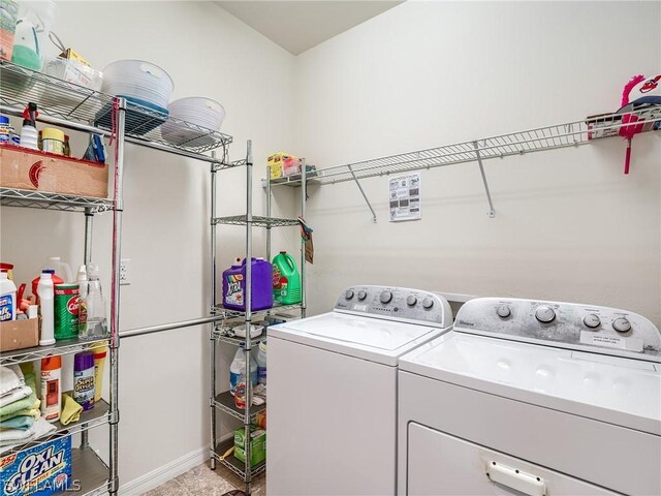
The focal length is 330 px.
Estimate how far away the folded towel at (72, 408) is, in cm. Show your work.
Endpoints: (65, 393), (65, 426)
Actual size ≈ 12.5 cm
Apparent size = 426 − 393 = 33 px
Distance = focal length × actual size / apparent size = 330 × 12.5 / 33 = 125.0 cm
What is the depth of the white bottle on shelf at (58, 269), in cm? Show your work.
Endpoints: (48, 258), (73, 280)
Actual size ≈ 14.6 cm
Apparent size = √((73 − 48)² + (280 − 258)²) = 33 px
Distance = focal length × actual size / apparent size = 330 × 14.6 / 33 = 146.0 cm
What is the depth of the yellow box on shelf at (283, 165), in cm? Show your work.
Endpoints: (266, 163), (300, 163)
Actual size ≈ 23.5 cm
Apparent size = 300 − 266 = 34 px
Distance = focal length × actual size / apparent size = 330 × 23.5 / 34 = 228.1 cm
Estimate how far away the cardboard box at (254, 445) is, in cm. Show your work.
Endpoints: (254, 427), (253, 466)
Actual size ≈ 22.8 cm
Apparent size = √((254 − 253)² + (466 − 427)²) = 39 px
Distance = focal length × actual size / apparent size = 330 × 22.8 / 39 = 192.9 cm
